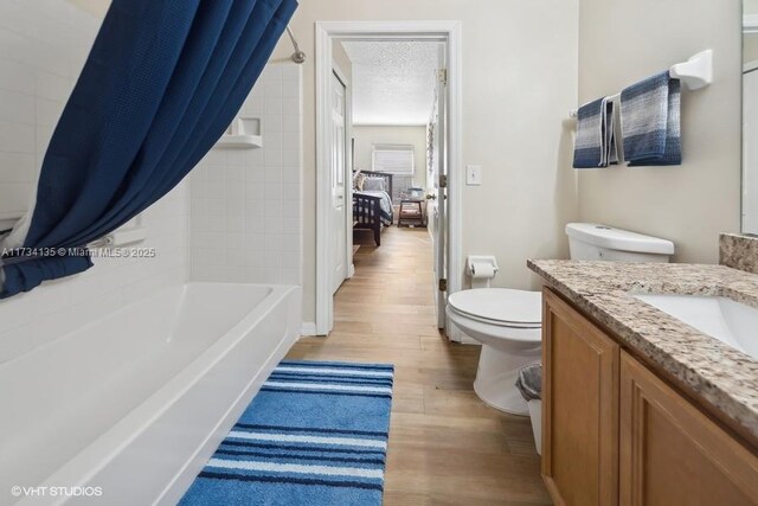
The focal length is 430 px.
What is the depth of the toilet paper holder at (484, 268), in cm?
246.0
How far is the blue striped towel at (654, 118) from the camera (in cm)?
149.1
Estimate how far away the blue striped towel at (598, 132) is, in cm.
197.9
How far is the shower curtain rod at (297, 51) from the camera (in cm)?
242.2
